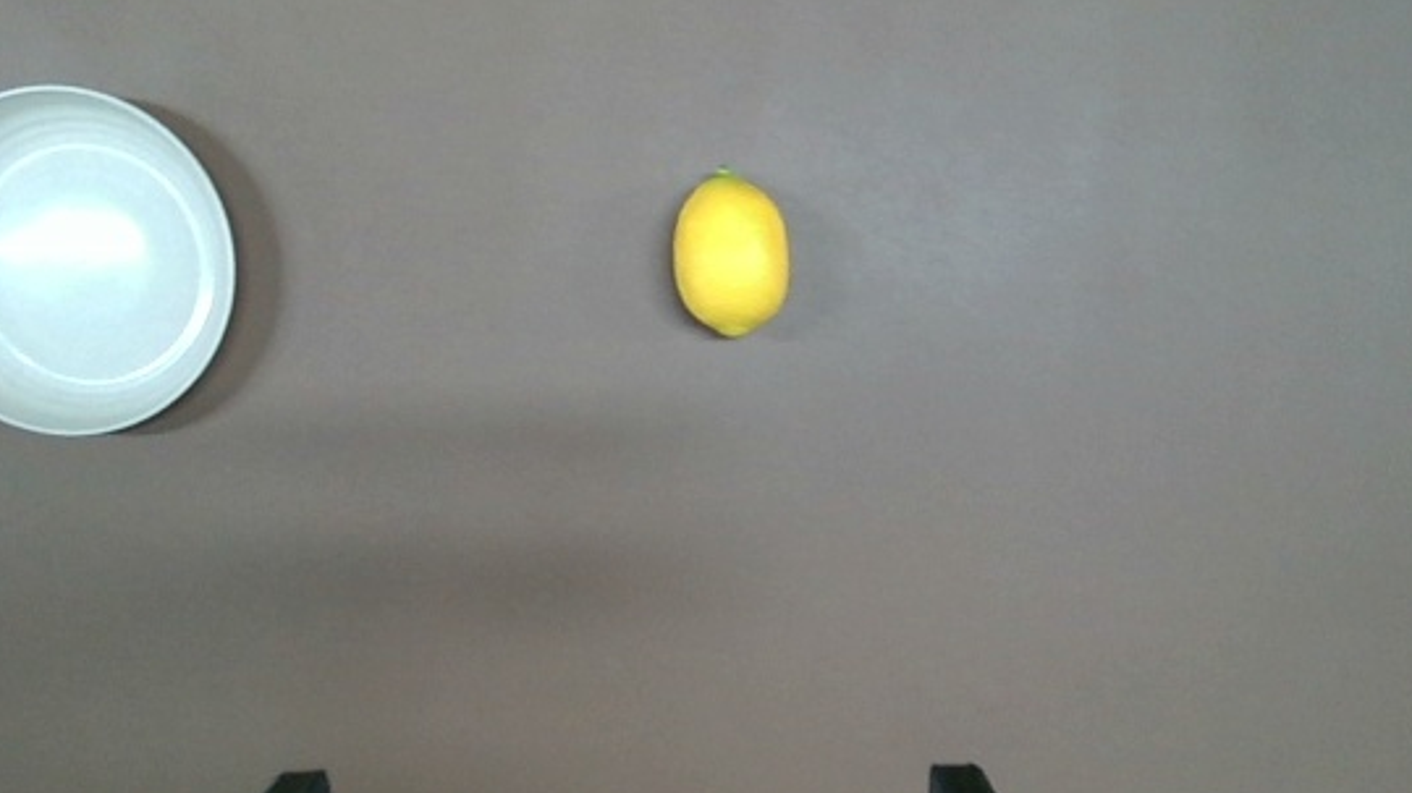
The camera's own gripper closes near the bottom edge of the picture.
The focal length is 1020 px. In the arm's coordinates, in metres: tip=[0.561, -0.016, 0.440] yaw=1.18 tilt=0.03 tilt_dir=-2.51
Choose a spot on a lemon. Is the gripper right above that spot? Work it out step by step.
Lemon: pixel (732, 231)
Where the gripper would land: (697, 440)
Error right in the picture ≈ 0.021 m
Error up in the picture ≈ 0.118 m
Picture right, in the arm's axes = (cos(yaw), sin(yaw)) = (cos(1.18), sin(1.18)) = (0.381, 0.925)
Picture up, in the arm's axes = (-sin(yaw), cos(yaw)) = (-0.925, 0.381)
Move = error right * picture right + error up * picture up = 0.021 * (0.381, 0.925) + 0.118 * (-0.925, 0.381) = (-0.101, 0.064) m
New position = tip + move = (0.561, -0.016) + (-0.101, 0.064) = (0.460, 0.048) m
Distance to move = sqrt((-0.101)^2 + 0.064^2) = 0.120 m
Lined up (within 0.02 m)? 0.120 >= 0.02, so no
